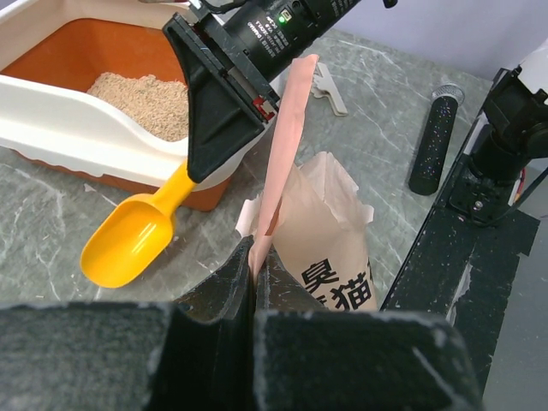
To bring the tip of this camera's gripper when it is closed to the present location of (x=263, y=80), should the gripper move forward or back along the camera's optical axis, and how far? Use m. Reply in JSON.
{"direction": "forward", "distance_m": 0.095}

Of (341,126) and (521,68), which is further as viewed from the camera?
(341,126)

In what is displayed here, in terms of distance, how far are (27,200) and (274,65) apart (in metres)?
0.416

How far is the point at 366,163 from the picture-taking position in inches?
19.99

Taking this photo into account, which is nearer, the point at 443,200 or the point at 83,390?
the point at 83,390

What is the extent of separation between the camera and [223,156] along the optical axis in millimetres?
280

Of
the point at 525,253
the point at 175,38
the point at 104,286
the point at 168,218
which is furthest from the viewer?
the point at 525,253

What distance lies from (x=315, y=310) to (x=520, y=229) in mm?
481

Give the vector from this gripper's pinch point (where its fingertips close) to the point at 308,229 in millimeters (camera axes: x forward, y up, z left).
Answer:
(21, 6, -24)

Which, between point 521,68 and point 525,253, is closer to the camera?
point 521,68

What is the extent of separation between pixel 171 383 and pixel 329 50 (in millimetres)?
747

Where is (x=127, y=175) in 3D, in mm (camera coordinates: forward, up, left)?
(355, 34, 155)

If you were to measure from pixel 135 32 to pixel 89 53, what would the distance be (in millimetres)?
104

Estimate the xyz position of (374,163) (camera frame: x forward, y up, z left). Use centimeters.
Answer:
(50.8, 6.8, -15.4)

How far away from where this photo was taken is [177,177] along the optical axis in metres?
0.308

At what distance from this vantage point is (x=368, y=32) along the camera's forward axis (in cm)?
73.6

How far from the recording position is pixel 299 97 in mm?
111

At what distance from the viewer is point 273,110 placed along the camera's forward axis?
0.850ft

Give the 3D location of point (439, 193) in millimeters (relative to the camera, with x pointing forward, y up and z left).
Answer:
(478, 21, -239)

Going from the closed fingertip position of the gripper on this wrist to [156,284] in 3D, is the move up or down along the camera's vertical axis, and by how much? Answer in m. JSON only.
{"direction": "down", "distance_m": 0.074}

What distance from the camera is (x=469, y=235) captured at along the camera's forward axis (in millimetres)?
434

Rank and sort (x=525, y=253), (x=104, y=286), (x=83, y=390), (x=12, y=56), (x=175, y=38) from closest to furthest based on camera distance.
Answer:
(x=83, y=390) → (x=175, y=38) → (x=104, y=286) → (x=525, y=253) → (x=12, y=56)

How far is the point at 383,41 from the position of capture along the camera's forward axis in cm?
73.4

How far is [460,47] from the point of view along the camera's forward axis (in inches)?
26.01

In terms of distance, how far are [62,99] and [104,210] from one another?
0.166m

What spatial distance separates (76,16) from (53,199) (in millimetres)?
302

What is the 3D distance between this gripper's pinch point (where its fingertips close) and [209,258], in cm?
28.1
